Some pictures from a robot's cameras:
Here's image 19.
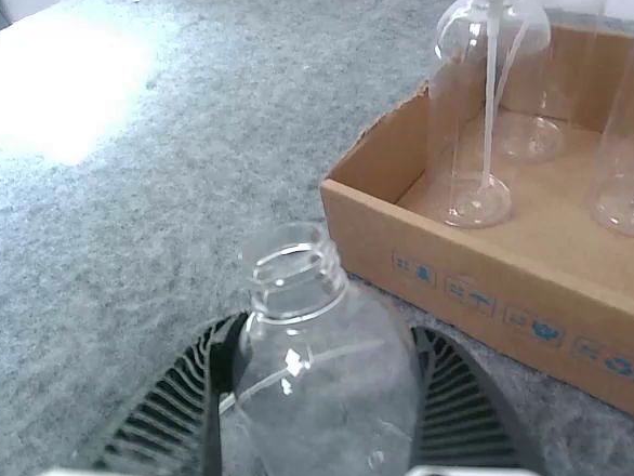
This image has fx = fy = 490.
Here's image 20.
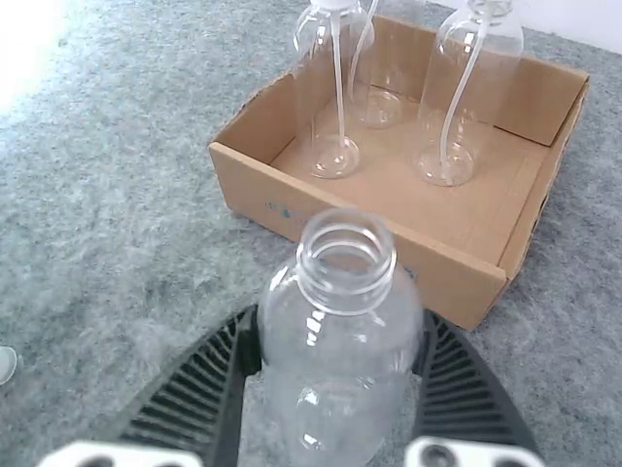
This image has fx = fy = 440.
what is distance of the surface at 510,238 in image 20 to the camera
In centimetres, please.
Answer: 25.6 centimeters
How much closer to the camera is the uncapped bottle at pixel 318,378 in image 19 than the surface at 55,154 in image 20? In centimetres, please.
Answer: 18.9 centimeters
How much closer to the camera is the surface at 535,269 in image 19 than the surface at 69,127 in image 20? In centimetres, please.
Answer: 17.0 centimeters
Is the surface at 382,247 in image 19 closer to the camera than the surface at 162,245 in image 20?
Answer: Yes
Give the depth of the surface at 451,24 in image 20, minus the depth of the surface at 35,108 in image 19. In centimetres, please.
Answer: -17.8 centimeters
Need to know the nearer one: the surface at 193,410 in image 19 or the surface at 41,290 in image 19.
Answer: The surface at 193,410 in image 19
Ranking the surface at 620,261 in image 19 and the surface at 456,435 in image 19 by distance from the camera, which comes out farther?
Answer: The surface at 620,261 in image 19
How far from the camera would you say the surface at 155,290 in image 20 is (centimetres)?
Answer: 24.0 centimeters
